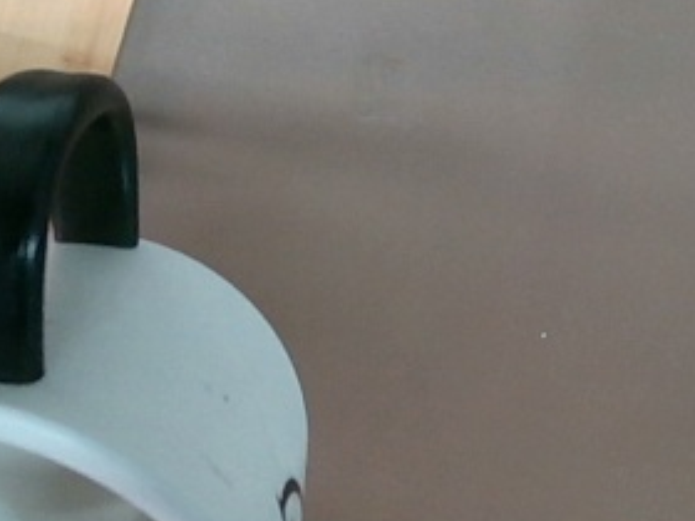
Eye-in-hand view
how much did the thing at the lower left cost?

Can't tell its price from a photo.

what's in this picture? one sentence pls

A white, rounded cup-like object with a black handle sits at the lower left against a plain grey-brown surface.

closer one? the point at (299, 3) / the point at (371, 492)

Looking at the point at (299, 3) and the point at (371, 492), the camera sits closer to the point at (299, 3).

What depth would a depth sensor at the camera report for the point at (55, 266), in mm?

Relative to the camera, the point at (55, 266) sits at a depth of 156 mm.

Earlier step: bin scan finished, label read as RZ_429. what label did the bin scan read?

RZ_429

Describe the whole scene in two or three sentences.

Most of the frame is a plain grey-brown surface with a tiny white speck on the right. A white cup-like object with an arched black handle is cut off at the left and bottom edges, with part of a dark marking on its side. A bit of light wood shows in the top left corner.

What's the z-distance of the black handle at (21, 224) from the camera, in mm?

From where the picture was taken, the black handle at (21, 224) is about 113 mm away.

